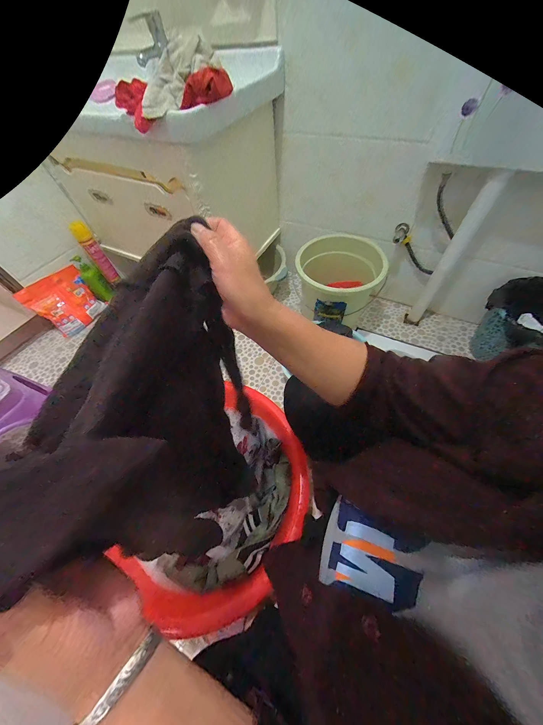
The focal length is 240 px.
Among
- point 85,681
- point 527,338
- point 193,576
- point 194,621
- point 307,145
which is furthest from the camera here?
point 307,145

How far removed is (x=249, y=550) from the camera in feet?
1.869

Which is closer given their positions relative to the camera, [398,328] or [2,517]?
[2,517]

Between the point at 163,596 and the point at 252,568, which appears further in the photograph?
the point at 252,568

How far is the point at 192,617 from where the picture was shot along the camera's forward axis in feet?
1.577

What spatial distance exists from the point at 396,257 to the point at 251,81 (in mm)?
766

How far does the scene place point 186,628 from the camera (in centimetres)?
46.7

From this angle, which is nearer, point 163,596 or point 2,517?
point 2,517

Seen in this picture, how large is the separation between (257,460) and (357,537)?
0.507 m

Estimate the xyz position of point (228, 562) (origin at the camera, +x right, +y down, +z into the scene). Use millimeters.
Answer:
(-102, 470, 566)

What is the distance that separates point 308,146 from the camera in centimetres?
93.3

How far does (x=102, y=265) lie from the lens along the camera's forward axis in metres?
1.100

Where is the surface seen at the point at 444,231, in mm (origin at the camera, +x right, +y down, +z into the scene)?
(570, -429, 791)

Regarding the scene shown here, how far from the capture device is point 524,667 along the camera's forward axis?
11.9cm

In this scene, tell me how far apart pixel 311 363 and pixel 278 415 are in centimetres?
43.4

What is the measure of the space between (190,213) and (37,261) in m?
0.768

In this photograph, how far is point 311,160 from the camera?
0.968 m

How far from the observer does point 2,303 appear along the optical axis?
5.139ft

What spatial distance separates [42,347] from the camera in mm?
1106

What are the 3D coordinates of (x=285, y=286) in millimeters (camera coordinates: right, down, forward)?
(66, -368, 1168)

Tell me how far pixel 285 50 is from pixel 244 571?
1.401 meters

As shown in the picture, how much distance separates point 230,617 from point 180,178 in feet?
3.370

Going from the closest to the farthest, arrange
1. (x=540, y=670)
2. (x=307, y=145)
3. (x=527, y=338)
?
(x=540, y=670), (x=527, y=338), (x=307, y=145)
